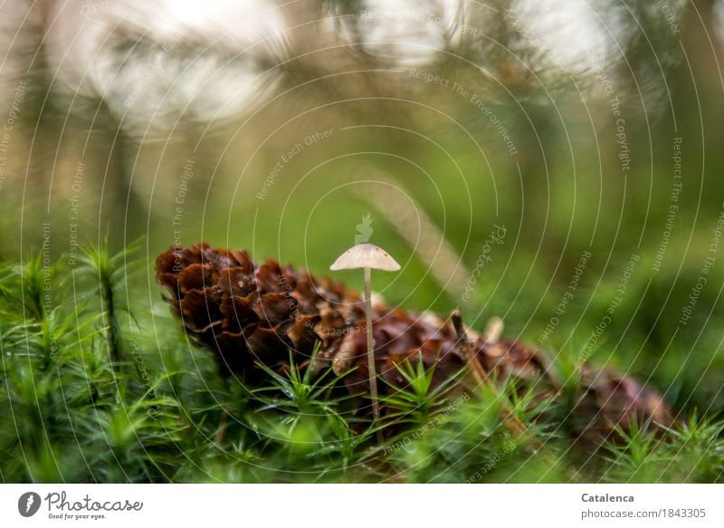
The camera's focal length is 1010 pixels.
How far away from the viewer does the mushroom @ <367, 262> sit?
216 mm

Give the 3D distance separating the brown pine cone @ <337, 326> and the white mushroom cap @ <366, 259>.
20 mm

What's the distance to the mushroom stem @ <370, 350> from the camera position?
219 mm

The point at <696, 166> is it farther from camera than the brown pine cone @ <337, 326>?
yes

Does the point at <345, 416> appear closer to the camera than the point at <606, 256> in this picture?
yes

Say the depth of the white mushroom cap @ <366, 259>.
217 mm

